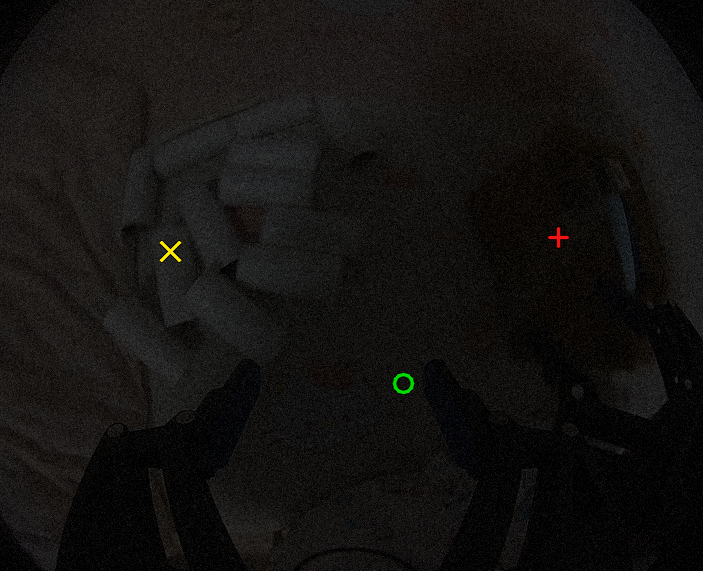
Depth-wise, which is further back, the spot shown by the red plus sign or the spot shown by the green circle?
The spot shown by the green circle.
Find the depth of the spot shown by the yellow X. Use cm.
About 22.1 cm.
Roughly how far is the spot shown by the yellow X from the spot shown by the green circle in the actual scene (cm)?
About 29.1 cm.
